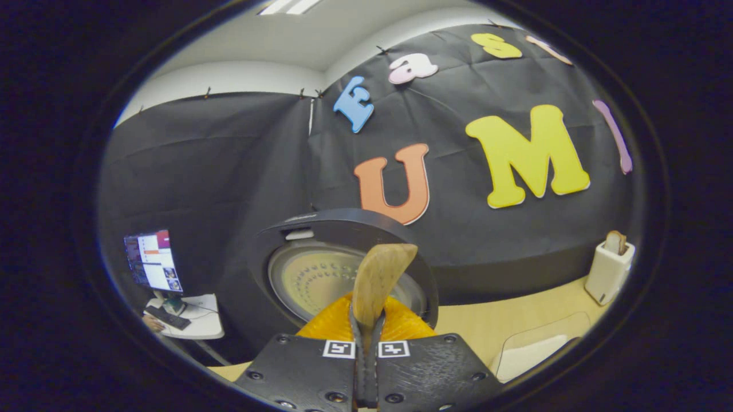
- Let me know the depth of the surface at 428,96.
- The surface at 428,96 sits about 52.8 cm away.
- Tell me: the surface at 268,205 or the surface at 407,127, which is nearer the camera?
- The nearer one is the surface at 407,127.
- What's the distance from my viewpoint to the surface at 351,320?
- Close to 9.6 cm.
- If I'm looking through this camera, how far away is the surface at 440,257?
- Maybe 58.6 cm.
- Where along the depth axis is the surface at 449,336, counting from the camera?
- Maybe 6.8 cm.
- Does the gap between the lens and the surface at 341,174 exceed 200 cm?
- no
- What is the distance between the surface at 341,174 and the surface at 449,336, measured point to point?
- 84.1 cm or so.
